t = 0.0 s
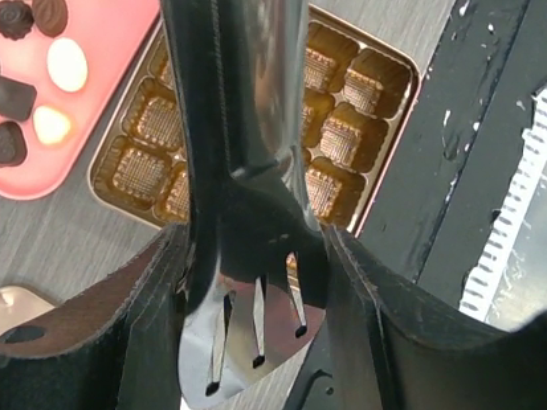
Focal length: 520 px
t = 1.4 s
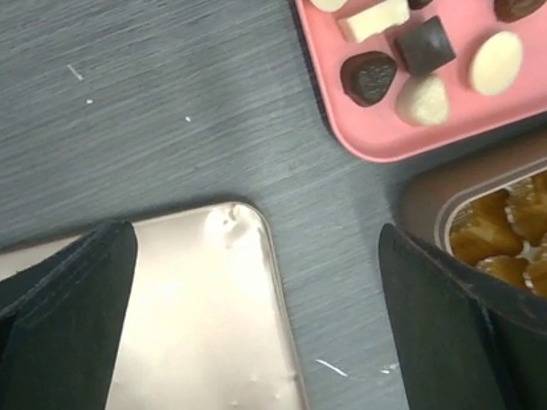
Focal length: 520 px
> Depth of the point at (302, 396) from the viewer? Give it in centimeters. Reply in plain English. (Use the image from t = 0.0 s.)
Around 10 cm.
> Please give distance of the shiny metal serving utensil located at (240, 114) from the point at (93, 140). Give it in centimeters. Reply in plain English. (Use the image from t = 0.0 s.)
approx 32 cm
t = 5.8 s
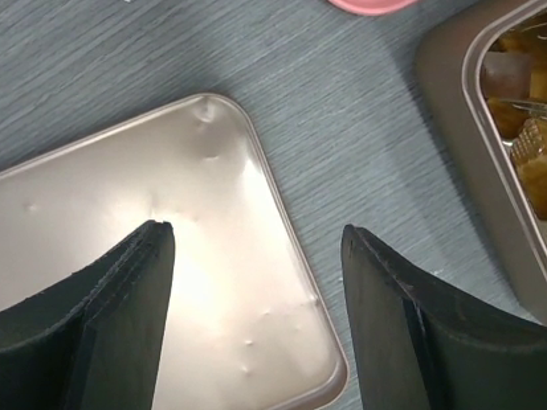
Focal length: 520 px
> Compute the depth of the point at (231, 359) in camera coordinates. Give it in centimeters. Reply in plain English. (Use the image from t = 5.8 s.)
I'd estimate 29 cm.
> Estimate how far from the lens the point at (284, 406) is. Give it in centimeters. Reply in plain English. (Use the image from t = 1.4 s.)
It's 35 cm away.
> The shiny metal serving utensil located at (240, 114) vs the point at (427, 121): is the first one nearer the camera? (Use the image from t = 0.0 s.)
Yes.
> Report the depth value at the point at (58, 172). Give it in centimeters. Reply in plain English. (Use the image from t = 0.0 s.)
Depth: 38 cm.
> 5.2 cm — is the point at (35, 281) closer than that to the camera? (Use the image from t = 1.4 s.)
No.
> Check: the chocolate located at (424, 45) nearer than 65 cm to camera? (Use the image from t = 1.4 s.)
Yes.
